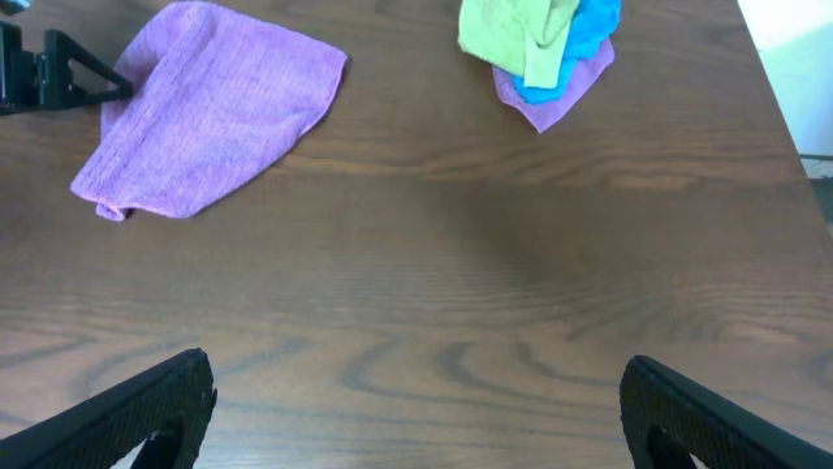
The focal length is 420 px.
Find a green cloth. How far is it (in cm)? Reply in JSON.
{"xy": [513, 30], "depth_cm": 48.6}
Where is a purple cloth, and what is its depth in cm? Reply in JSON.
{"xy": [542, 115], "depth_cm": 51.5}
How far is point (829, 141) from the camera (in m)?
1.054
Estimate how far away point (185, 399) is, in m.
0.085
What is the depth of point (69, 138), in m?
0.455
